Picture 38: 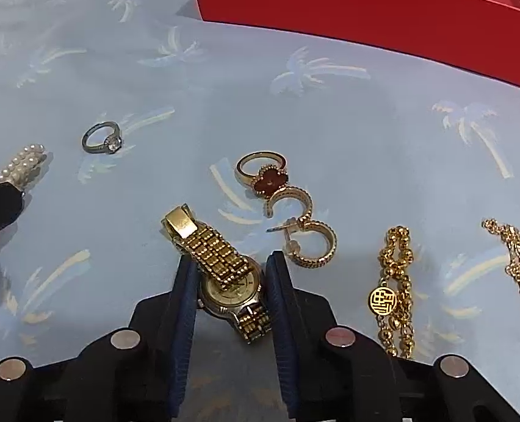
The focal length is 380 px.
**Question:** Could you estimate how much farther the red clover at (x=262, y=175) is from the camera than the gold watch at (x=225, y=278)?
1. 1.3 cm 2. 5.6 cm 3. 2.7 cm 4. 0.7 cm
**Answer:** 3. 2.7 cm

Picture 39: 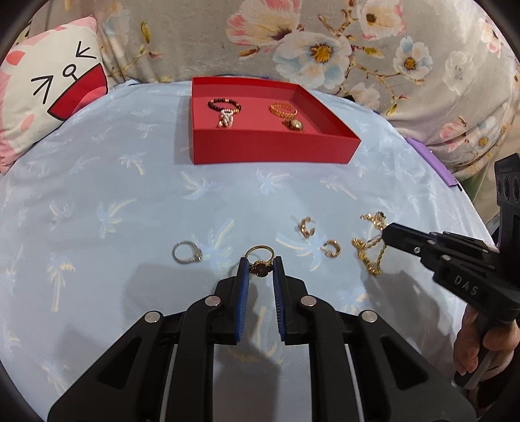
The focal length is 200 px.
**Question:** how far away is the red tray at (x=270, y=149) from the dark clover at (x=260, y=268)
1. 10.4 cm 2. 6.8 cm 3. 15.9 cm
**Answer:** 3. 15.9 cm

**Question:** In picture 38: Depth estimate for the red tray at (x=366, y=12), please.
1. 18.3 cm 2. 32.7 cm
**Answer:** 1. 18.3 cm

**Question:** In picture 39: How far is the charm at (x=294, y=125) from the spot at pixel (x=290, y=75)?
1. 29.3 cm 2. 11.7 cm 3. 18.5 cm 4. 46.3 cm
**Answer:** 1. 29.3 cm

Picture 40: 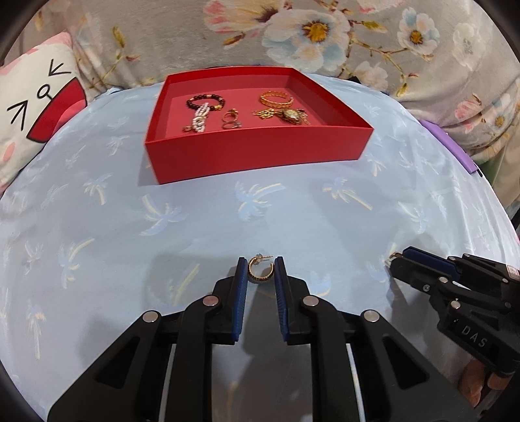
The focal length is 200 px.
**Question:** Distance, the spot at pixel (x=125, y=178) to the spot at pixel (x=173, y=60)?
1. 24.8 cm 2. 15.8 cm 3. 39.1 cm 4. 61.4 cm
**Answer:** 3. 39.1 cm

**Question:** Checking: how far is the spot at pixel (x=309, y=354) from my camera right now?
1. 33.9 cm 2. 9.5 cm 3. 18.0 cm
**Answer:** 2. 9.5 cm

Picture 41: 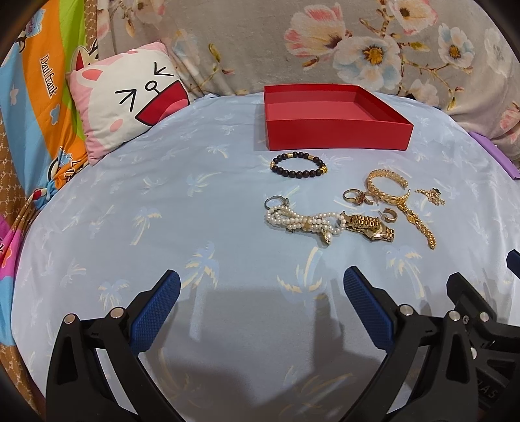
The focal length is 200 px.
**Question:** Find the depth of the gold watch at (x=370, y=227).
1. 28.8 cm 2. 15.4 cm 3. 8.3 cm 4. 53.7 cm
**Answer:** 2. 15.4 cm

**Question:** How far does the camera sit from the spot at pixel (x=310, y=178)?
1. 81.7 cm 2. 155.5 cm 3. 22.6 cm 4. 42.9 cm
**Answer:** 3. 22.6 cm

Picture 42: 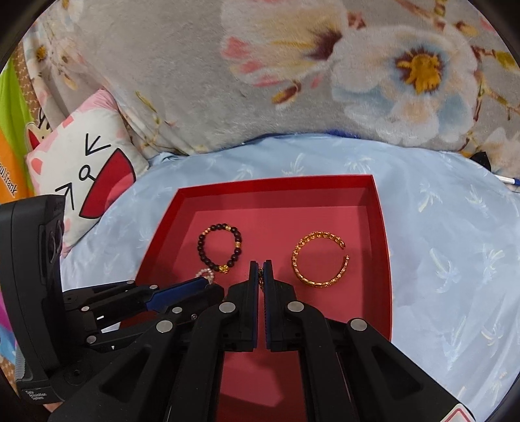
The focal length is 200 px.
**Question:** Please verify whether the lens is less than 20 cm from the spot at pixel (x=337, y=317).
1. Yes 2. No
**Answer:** 1. Yes

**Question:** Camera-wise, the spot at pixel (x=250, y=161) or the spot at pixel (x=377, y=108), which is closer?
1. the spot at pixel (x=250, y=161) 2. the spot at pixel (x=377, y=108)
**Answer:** 2. the spot at pixel (x=377, y=108)

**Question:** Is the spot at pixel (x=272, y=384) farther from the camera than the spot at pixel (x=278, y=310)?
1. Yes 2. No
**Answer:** 1. Yes

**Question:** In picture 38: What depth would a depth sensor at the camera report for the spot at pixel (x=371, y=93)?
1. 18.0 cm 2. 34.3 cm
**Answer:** 1. 18.0 cm

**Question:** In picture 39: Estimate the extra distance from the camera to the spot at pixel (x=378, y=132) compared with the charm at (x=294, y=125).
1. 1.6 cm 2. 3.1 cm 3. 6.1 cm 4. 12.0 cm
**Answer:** 4. 12.0 cm

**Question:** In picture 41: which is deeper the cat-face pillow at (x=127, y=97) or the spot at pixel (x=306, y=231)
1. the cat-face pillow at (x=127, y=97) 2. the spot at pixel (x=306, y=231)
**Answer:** 1. the cat-face pillow at (x=127, y=97)

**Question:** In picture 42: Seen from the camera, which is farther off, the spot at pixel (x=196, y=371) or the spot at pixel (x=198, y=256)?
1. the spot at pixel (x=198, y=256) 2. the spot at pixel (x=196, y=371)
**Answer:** 1. the spot at pixel (x=198, y=256)

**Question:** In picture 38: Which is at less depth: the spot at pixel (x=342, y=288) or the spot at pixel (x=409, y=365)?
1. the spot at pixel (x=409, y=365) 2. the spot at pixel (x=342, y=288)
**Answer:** 1. the spot at pixel (x=409, y=365)

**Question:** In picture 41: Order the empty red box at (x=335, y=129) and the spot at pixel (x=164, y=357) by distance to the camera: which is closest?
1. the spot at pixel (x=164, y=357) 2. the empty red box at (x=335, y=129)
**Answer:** 1. the spot at pixel (x=164, y=357)

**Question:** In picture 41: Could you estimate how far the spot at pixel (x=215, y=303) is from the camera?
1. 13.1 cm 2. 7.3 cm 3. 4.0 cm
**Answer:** 1. 13.1 cm

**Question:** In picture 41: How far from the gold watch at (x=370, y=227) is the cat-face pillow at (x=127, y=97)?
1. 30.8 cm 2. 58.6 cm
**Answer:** 2. 58.6 cm

